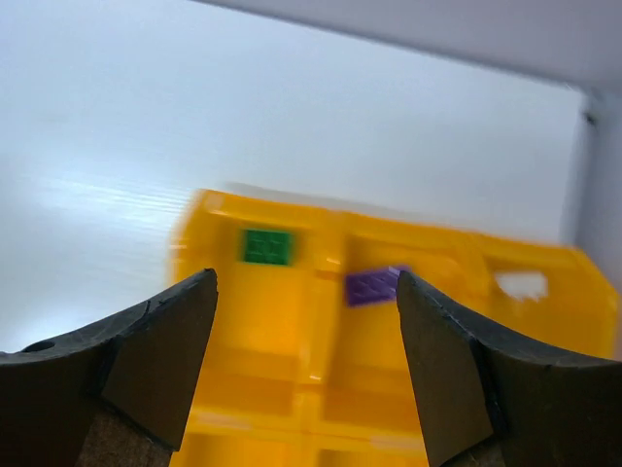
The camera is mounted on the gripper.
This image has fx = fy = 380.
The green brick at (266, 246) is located 20.0 centimetres from the end effector's fingertips.
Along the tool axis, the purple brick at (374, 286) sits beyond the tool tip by 10.6 centimetres.
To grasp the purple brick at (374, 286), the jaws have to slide right.
